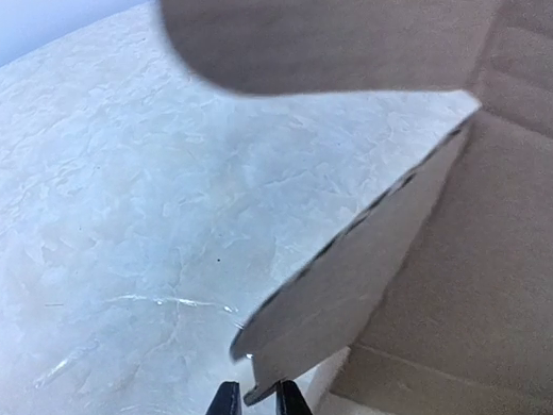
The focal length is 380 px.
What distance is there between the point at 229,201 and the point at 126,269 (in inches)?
3.26

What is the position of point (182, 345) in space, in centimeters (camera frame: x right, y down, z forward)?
(-4.9, 7.3, 18.5)

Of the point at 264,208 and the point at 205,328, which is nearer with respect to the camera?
the point at 205,328

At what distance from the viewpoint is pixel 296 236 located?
9.36 inches

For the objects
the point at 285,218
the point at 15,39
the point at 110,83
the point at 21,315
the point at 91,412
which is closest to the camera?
the point at 91,412

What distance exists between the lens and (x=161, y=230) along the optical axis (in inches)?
9.18

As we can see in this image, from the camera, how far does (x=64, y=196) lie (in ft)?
0.806

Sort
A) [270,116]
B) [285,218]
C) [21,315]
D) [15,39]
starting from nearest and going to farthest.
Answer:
[21,315], [285,218], [270,116], [15,39]

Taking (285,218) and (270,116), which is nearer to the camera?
(285,218)

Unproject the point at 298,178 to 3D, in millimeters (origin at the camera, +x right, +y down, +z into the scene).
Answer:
(16, -21, 274)

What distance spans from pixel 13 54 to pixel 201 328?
1.602 feet

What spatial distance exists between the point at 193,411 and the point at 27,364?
0.322 feet

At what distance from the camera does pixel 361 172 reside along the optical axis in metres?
0.283

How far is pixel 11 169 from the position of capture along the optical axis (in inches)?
10.29

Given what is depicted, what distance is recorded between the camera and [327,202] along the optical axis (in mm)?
260

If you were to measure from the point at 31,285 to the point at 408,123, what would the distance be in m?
0.335

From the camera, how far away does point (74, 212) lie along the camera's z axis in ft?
0.779

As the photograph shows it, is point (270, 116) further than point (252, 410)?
Yes

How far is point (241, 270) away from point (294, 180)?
3.34 inches

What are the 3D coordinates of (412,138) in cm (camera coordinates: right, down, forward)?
(12.2, -6.1, 31.9)

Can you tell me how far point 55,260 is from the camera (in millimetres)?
210

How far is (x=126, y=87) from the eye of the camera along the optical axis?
347mm

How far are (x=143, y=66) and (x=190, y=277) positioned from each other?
275mm
